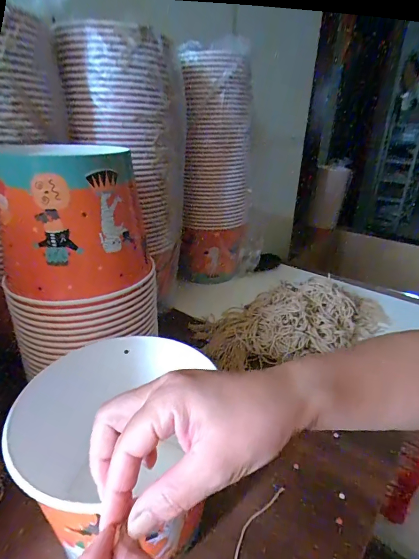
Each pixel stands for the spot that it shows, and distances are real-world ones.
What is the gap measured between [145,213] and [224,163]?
0.876 ft

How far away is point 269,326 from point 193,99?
433mm

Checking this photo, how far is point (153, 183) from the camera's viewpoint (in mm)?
506

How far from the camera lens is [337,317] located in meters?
0.582

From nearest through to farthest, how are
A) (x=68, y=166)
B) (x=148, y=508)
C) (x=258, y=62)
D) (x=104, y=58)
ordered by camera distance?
1. (x=148, y=508)
2. (x=68, y=166)
3. (x=104, y=58)
4. (x=258, y=62)

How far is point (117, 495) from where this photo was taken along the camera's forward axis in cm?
17.8

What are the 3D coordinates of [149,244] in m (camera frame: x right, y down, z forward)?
(-0.097, -0.056, 0.542)

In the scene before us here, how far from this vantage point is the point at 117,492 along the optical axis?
178mm

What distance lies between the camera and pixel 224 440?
176 mm

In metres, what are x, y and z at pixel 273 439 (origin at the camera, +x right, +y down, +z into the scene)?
(0.036, 0.090, 0.187)

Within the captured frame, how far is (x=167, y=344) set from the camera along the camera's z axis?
333 mm

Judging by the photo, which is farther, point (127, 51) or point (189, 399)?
point (127, 51)

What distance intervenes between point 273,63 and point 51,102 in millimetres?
328

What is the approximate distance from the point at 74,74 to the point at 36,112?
81mm

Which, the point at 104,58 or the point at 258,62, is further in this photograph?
the point at 258,62

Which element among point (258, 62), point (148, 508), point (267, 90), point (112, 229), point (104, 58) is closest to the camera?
point (148, 508)

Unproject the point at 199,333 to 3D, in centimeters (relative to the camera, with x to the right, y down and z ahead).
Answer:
(-1.7, 9.2, 57.1)

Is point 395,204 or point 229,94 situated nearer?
point 229,94

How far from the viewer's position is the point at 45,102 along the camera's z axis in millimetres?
408

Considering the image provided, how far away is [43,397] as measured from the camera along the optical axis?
0.860 ft

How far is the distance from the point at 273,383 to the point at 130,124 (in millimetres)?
396

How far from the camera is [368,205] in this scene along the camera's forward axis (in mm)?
685

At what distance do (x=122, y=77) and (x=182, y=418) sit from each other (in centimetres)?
42.5
